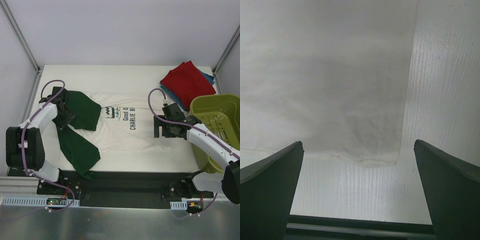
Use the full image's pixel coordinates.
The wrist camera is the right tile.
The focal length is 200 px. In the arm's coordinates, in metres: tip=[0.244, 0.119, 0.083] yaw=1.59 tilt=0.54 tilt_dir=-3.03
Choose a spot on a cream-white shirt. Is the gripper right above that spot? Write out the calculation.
Cream-white shirt: at (309, 90)
Where the gripper would land: (362, 117)
Offset right in the picture ≈ -0.056 m
Offset up in the picture ≈ 0.030 m
Picture right, in the arm's axes = (cos(yaw), sin(yaw)) = (cos(1.59), sin(1.59)) = (-0.019, 1.000)
Picture up, in the arm's axes = (-sin(yaw), cos(yaw)) = (-1.000, -0.019)
Move = offset right × picture right + offset up × picture up = -0.056 × (-0.019, 1.000) + 0.030 × (-1.000, -0.019) = (-0.029, -0.057) m
New position = tip + move = (0.244, 0.119) + (-0.029, -0.057) = (0.215, 0.062) m
Length of the move = √((-0.029)² + (-0.057)²) = 0.064 m
Lined up (within 0.02 m)? 0.064 ≥ 0.02, so no
